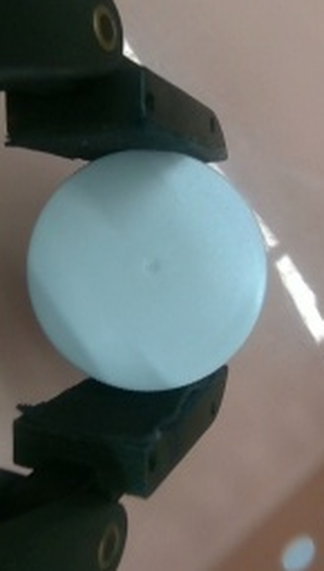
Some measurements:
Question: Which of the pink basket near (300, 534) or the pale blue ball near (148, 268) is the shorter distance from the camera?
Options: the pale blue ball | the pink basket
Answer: the pale blue ball

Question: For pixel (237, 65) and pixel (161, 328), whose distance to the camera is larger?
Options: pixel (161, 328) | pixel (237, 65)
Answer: pixel (237, 65)

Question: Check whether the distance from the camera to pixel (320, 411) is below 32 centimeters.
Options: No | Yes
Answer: Yes

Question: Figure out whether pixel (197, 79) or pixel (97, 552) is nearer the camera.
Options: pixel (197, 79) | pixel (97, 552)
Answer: pixel (97, 552)

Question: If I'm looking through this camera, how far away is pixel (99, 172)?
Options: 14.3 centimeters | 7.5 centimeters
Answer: 7.5 centimeters

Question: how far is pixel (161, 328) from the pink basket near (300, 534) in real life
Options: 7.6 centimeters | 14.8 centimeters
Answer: 7.6 centimeters

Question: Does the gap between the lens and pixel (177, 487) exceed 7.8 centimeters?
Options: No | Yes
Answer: Yes

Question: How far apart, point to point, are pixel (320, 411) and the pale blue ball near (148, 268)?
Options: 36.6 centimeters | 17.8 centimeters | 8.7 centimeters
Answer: 8.7 centimeters

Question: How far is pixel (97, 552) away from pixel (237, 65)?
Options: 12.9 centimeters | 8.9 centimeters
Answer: 12.9 centimeters

